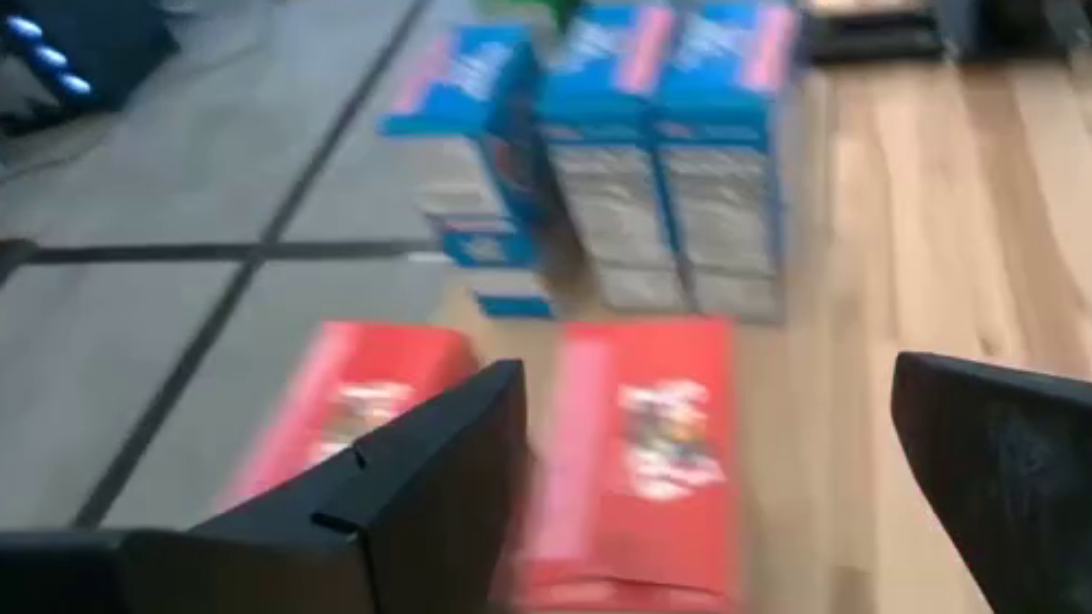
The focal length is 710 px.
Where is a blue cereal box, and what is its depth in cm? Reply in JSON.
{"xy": [457, 121], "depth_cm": 26.5}
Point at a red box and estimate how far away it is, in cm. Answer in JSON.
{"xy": [381, 365], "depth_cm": 18.5}
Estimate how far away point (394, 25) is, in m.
2.79
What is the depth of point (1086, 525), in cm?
6.5
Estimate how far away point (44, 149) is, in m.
2.61
